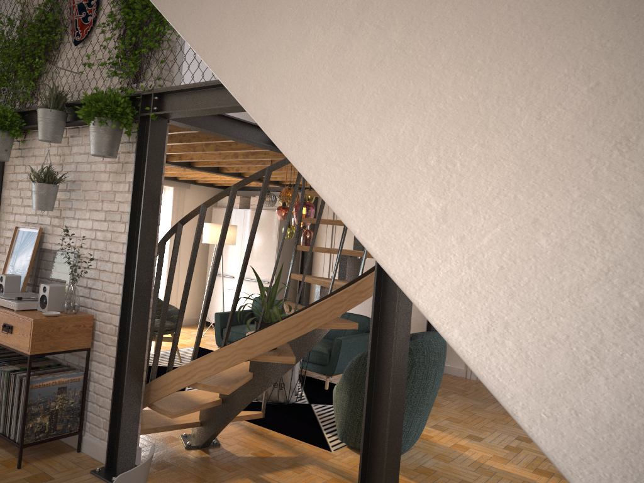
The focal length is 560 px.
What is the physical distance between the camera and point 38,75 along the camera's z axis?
187 inches

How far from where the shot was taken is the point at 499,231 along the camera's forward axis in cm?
44

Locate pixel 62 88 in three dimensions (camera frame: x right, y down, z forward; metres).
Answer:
(-2.07, -1.03, 4.46)

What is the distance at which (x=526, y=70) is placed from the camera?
0.44 metres

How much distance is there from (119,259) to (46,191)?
84 centimetres

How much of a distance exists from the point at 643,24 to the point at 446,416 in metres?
5.57

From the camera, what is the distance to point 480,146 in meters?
0.45

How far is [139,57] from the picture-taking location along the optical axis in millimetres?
3863

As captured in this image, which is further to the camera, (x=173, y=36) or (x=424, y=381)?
(x=424, y=381)

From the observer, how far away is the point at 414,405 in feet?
13.8

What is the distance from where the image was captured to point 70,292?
12.8ft

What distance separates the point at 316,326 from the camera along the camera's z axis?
3484 mm

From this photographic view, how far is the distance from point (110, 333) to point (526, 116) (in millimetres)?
3903

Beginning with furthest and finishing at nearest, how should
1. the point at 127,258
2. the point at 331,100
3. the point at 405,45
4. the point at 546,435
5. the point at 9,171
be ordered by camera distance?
the point at 9,171
the point at 127,258
the point at 331,100
the point at 405,45
the point at 546,435

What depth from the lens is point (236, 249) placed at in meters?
9.00

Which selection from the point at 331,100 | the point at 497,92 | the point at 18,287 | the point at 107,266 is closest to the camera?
the point at 497,92

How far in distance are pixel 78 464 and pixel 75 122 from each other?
242cm

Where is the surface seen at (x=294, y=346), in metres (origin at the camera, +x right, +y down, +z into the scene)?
(-0.20, 0.91, 3.94)

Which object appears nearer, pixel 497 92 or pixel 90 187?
pixel 497 92

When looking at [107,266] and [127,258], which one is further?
[107,266]

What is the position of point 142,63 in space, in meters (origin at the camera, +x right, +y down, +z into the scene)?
(-1.26, -1.08, 3.90)

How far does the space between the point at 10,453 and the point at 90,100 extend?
2461mm

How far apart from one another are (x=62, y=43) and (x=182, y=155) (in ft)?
6.65
